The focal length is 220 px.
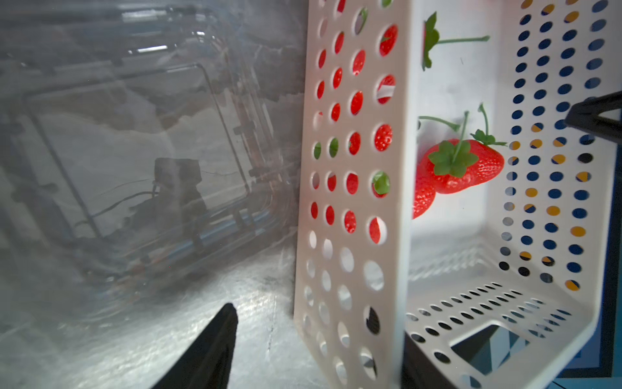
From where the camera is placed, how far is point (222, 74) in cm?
11.2

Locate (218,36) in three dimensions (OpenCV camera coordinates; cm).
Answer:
(-4.4, -7.3, 11.0)

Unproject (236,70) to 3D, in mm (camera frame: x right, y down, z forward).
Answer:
(-36, -59, 115)

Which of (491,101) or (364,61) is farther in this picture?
(491,101)

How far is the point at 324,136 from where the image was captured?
109 mm

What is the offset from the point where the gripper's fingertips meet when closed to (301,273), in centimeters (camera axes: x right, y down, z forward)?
(-0.3, -0.5, 3.4)

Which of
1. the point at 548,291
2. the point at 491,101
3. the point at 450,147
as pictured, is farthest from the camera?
the point at 491,101

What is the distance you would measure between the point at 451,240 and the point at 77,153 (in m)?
0.274

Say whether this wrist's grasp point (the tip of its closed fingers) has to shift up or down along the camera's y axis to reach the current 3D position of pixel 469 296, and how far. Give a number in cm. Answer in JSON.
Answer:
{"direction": "down", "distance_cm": 3.6}

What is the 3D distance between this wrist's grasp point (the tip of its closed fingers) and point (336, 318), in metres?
0.014

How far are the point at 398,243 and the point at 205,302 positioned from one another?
0.103 meters

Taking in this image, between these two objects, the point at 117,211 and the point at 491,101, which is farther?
the point at 491,101

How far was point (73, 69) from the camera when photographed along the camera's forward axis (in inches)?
3.40

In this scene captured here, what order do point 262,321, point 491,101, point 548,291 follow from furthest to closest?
point 491,101
point 548,291
point 262,321

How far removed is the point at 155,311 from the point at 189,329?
0.063 feet

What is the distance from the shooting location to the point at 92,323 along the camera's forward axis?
0.310 feet

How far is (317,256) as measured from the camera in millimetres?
112

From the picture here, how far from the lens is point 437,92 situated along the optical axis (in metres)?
0.188

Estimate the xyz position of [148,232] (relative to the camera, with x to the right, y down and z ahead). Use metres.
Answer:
(-0.074, 0.018, 0.102)

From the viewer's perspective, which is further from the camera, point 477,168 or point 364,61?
point 477,168

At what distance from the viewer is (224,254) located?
0.118 meters

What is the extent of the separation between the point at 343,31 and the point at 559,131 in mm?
229

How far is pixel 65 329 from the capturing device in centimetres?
9.0

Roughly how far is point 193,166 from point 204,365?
0.259 feet

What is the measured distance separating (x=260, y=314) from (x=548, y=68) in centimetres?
30.7

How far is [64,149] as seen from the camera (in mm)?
87

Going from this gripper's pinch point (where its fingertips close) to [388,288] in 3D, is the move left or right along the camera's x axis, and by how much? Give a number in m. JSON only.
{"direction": "right", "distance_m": 0.027}
